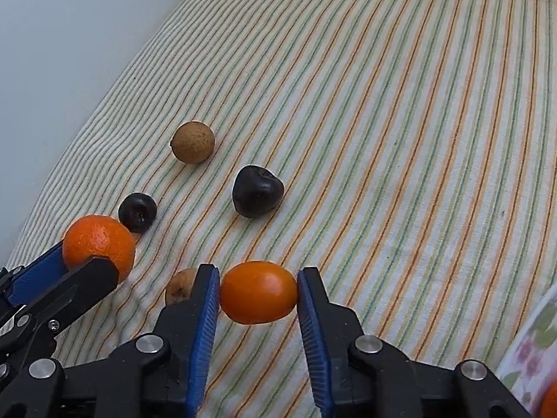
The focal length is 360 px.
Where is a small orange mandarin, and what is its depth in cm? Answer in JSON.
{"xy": [258, 291], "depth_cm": 11.3}
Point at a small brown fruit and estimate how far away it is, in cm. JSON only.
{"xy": [179, 286], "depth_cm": 15.3}
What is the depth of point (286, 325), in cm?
14.2
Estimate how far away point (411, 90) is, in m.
0.171
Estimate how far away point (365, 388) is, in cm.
6.5
